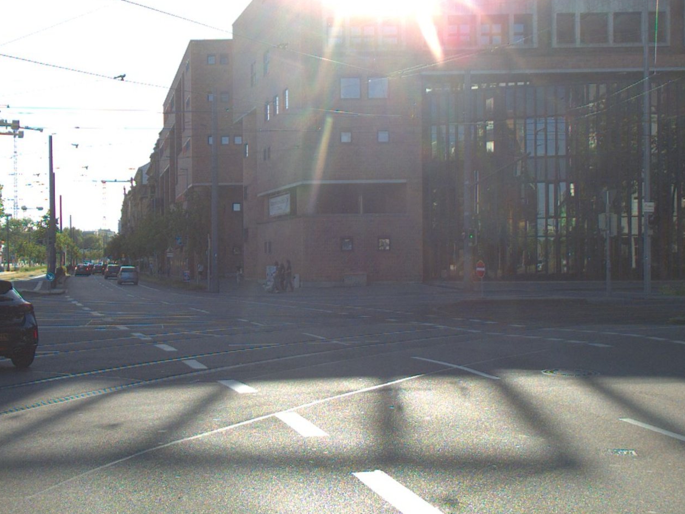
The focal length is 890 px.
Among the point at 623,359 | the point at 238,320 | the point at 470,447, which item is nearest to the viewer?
the point at 470,447

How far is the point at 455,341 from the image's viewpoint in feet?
57.8

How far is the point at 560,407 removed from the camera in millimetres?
9571

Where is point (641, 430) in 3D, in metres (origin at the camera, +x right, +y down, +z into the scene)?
(2.77, 1.54, 8.45)

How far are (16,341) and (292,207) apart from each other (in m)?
58.2

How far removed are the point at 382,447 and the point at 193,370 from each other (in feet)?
21.9

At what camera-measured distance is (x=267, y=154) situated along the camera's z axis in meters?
65.7

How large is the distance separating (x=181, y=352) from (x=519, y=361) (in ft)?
20.2

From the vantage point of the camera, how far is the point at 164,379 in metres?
12.8

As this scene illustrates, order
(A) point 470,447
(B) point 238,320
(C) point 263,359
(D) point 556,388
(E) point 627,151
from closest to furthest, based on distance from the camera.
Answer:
(A) point 470,447
(D) point 556,388
(C) point 263,359
(B) point 238,320
(E) point 627,151

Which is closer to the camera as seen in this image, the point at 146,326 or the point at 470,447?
the point at 470,447

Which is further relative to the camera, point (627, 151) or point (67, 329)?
point (627, 151)

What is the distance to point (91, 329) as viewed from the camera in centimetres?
2204

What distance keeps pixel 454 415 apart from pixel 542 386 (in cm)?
249

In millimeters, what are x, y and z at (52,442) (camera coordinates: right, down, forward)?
(-2618, 1604, 7845)

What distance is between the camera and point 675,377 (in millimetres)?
12068

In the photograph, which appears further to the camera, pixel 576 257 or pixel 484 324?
pixel 576 257

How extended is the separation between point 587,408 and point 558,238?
46795mm

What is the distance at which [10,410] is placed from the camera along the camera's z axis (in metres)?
10.0

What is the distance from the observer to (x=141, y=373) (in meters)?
13.1

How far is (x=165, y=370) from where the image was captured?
535 inches

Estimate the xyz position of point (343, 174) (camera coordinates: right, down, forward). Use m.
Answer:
(0.08, -5.07, 57.40)

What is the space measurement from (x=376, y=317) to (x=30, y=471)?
18493 mm
